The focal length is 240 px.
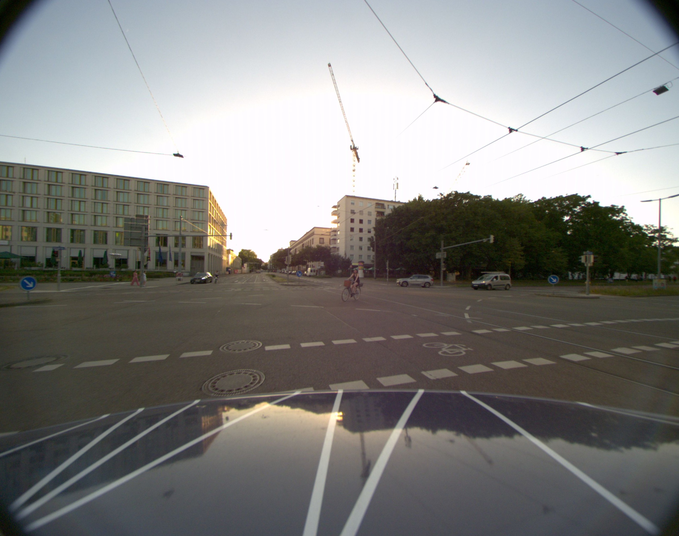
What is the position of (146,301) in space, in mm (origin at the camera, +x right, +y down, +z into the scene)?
(-10302, 1607, 12630)

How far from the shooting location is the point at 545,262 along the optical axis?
41699 millimetres

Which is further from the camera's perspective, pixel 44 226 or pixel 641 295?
pixel 44 226

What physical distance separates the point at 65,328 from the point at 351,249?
6747 cm

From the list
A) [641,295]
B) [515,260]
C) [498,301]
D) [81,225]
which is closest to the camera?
[498,301]

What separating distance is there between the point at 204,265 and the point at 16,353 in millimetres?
61928

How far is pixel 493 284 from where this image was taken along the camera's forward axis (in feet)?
82.1

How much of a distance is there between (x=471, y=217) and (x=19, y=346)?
41.4 meters

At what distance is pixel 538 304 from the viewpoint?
13477 millimetres

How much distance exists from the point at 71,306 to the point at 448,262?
39.8 meters

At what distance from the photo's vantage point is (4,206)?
158 ft

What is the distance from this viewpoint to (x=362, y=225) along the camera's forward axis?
73.9 m

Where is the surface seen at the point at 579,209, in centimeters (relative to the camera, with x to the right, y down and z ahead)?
(4735, -1217, 4726)

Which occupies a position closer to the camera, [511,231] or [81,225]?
[511,231]

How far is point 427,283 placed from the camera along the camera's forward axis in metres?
29.2

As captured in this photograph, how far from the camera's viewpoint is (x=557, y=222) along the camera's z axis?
49.0m

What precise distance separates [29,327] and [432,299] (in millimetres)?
16892

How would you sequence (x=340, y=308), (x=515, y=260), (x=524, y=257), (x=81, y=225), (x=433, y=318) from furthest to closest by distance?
(x=81, y=225), (x=524, y=257), (x=515, y=260), (x=340, y=308), (x=433, y=318)

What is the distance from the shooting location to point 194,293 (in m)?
16.9

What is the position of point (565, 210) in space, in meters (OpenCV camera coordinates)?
(45.97, -12.40, 48.83)

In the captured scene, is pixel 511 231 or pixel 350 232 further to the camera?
pixel 350 232

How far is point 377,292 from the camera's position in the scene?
63.4 feet

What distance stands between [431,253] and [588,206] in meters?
38.8
